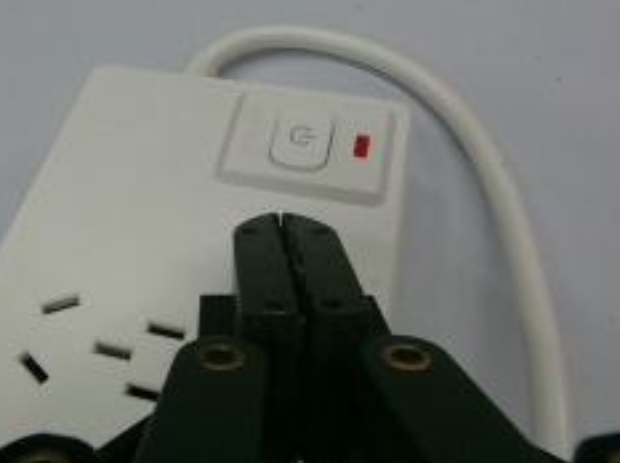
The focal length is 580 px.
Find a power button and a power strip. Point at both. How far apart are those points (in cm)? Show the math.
Power button: pixel (304, 131), depth ≈ 13.5 cm
Power strip: pixel (187, 153), depth ≈ 13.7 cm
Gap in the image plane ≈ 2.8 cm
Depth gap = 13.7 − 13.5 = 0.2 cm
Total distance = √(gap in the image plane² + depth gap²) = √(2.8² + 0.2²) = 2.8 cm
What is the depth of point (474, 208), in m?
0.15
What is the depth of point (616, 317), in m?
0.13
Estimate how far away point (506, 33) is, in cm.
18.6
